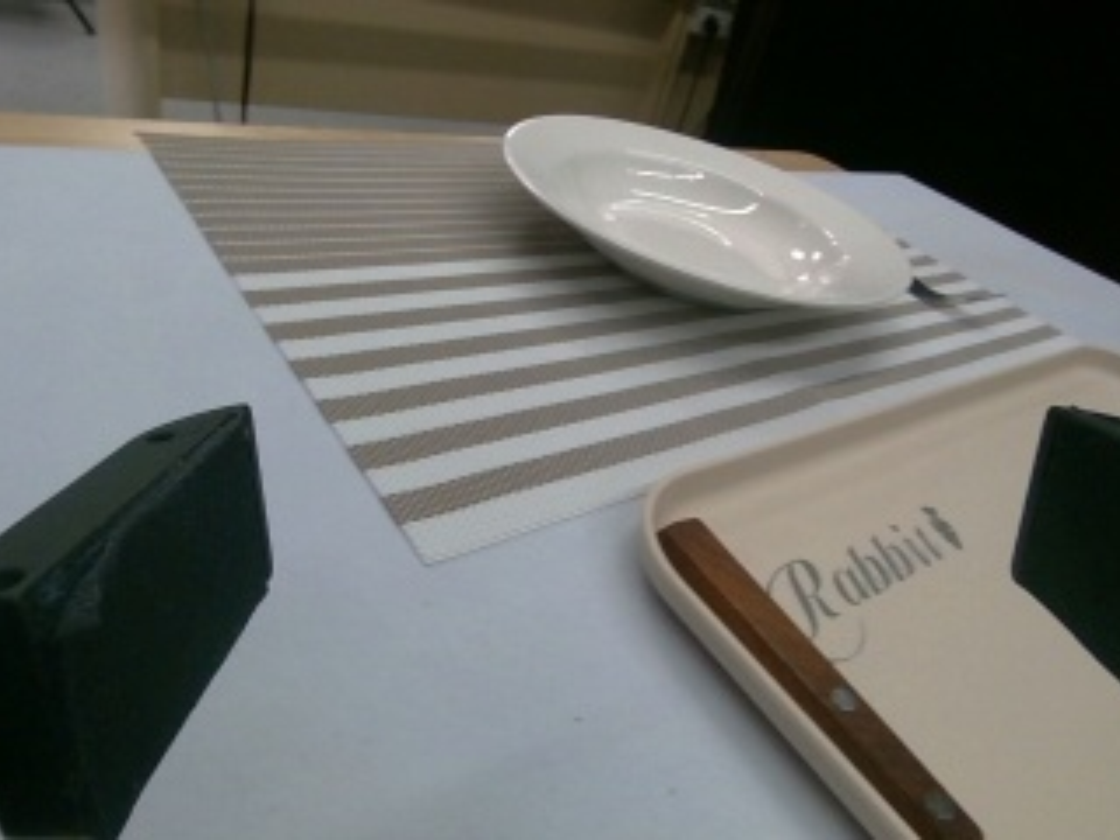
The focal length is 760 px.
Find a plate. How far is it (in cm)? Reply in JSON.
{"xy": [715, 225], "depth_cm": 44.3}
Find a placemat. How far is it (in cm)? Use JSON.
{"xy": [526, 383], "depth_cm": 27.3}
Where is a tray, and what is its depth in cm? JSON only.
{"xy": [887, 495], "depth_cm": 26.9}
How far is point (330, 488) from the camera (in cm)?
20.8
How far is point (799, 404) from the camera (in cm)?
31.3
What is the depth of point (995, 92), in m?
1.20
